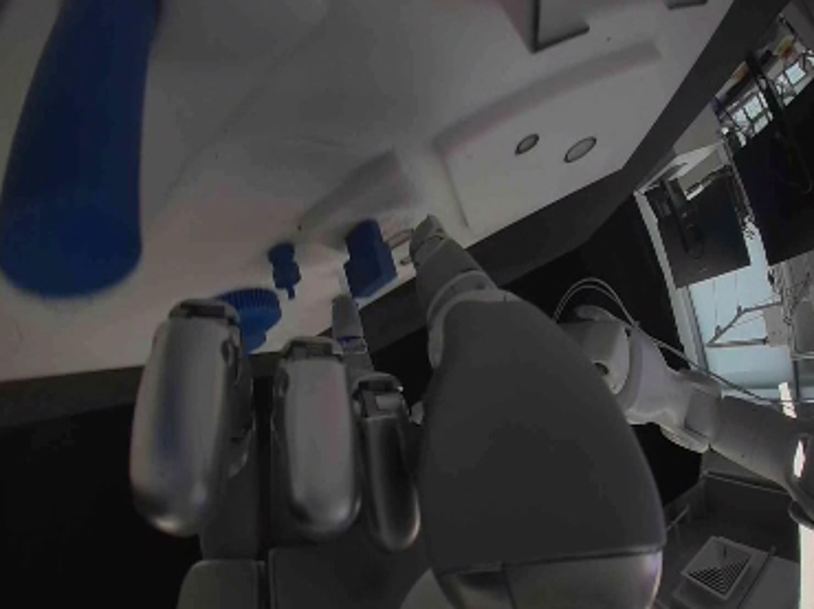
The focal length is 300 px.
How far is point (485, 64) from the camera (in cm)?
8.4
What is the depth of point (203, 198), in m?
0.08
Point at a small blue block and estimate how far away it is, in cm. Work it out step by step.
Location: (370, 264)
Edge pixels: (343, 266), (390, 252)
Size in the image = √((390 - 343)² + (266 - 252)²) = 49 px
Real size ≈ 2.3 cm
Distance = focal length × real size / size in the image = 300 × 2.3 / 49 = 14.1 cm
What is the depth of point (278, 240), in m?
0.13
